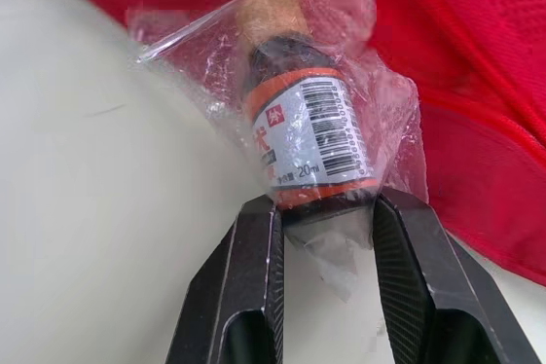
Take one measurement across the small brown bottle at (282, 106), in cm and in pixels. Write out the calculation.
Actual span ≈ 2.4 cm
Edge pixels: (248, 118), (345, 86)
Apparent span = √((345 − 248)² + (118 − 86)²) = 102 px
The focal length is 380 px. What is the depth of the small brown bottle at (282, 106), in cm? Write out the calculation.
Distance from the camera = focal length × actual span / apparent span = 380 × 2.4 / 102 = 8.9 cm
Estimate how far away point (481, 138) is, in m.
0.099
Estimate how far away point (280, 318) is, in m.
0.074
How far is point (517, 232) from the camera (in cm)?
10.8
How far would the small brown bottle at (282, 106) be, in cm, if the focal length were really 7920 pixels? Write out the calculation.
Distance from the camera = focal length × actual span / apparent span = 7920 × 2.4 / 102 = 186.4 cm
